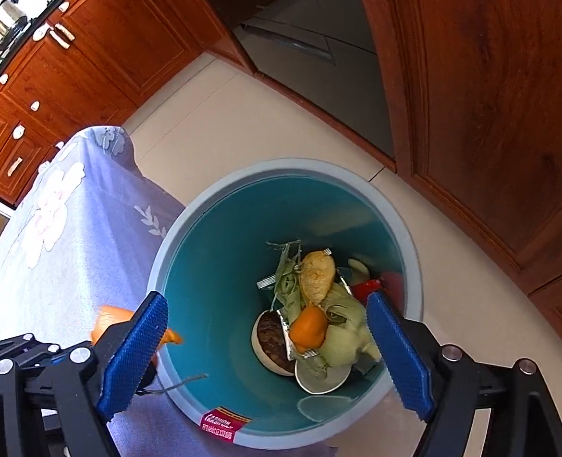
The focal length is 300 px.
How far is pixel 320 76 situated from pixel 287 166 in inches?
15.63

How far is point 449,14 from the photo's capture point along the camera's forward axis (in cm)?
18.1

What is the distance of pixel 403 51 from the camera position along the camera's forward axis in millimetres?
280

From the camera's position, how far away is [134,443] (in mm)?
151

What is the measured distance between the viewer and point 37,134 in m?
0.94

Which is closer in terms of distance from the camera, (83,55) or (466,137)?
(466,137)

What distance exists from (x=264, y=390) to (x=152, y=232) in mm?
272

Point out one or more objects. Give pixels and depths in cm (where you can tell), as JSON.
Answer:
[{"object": "orange peel", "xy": [109, 318]}, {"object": "bin", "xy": [195, 253], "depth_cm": 29.1}]

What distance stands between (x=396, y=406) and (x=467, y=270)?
0.30 m

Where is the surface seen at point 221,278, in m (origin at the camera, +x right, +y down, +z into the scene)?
(-0.069, 0.059, 0.336)

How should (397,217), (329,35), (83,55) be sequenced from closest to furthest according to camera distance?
(397,217)
(329,35)
(83,55)

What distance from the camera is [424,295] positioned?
530mm

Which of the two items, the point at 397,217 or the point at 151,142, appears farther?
the point at 151,142

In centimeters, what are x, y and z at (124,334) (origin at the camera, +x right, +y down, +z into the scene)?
(-4.9, 3.4, 8.0)

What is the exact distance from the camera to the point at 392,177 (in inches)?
25.73

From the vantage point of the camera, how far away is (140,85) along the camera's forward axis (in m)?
1.12

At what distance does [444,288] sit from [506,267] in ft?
0.46

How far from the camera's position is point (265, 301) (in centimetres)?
40.9
